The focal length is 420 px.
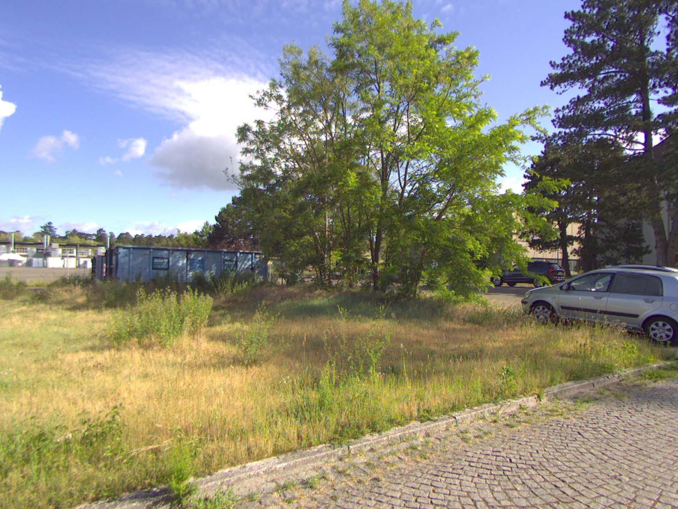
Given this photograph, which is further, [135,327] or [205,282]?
[205,282]

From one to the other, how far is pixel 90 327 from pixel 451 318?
807 cm

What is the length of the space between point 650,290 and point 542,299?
7.63 feet

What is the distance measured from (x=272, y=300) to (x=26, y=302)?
6.71 m

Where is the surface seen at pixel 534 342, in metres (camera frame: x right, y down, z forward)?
(3.33, 1.44, 7.39)

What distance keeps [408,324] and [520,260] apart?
473cm

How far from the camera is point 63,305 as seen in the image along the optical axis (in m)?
10.9

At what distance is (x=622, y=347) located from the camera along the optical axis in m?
7.09

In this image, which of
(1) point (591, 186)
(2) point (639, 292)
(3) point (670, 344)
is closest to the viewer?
(3) point (670, 344)

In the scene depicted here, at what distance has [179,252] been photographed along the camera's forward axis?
56.1 feet

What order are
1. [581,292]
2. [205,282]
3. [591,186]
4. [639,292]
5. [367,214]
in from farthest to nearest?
[591,186] > [205,282] > [367,214] > [581,292] > [639,292]

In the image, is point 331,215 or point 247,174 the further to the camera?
point 331,215

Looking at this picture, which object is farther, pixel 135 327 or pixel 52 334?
pixel 52 334

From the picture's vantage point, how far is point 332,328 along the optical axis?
8894 mm

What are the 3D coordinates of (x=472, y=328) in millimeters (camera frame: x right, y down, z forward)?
(2948, 1572, 9505)

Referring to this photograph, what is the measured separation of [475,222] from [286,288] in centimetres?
631

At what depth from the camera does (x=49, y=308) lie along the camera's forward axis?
10.3 meters

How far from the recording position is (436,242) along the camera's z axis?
11112mm

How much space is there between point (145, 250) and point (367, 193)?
979 cm

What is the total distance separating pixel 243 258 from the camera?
18.9 m

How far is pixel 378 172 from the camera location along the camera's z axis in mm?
14944

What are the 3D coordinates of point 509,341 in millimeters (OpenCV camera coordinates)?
(2988, 1477, 7616)

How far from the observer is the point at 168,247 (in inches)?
661
